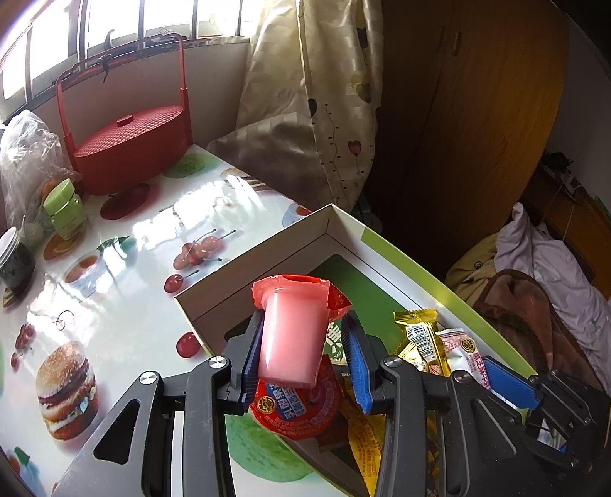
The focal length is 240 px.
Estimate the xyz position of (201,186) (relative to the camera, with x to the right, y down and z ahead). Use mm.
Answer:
(-132, -79, 274)

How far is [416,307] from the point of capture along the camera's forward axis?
178mm

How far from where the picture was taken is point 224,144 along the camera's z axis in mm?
540

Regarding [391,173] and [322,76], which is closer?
[322,76]

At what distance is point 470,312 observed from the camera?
0.14 metres

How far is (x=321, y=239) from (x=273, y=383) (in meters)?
0.15

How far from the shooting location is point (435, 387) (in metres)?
0.07

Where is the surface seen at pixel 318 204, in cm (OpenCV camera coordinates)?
(3.1, -10.5, 55.4)

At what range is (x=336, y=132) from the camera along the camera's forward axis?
0.51 metres

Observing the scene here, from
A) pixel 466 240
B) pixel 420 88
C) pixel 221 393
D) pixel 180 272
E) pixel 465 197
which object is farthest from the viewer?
pixel 466 240

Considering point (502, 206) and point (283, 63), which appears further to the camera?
point (502, 206)

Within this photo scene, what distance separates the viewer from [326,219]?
0.21 metres

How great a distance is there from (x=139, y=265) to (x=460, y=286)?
32.47 inches

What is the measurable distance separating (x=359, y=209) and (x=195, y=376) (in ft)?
2.21

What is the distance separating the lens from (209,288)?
0.488 ft

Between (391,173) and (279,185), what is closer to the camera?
(279,185)

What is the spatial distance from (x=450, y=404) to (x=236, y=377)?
7.6 cm

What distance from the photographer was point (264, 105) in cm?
55.3

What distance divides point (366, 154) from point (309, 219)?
0.45 metres

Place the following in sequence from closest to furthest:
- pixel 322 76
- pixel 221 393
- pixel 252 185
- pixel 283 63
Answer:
1. pixel 221 393
2. pixel 252 185
3. pixel 322 76
4. pixel 283 63

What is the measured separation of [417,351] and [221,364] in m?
0.11

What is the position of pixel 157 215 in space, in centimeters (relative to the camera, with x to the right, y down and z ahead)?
(-17.0, -3.9, 23.2)

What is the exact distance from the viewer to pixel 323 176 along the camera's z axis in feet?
1.75
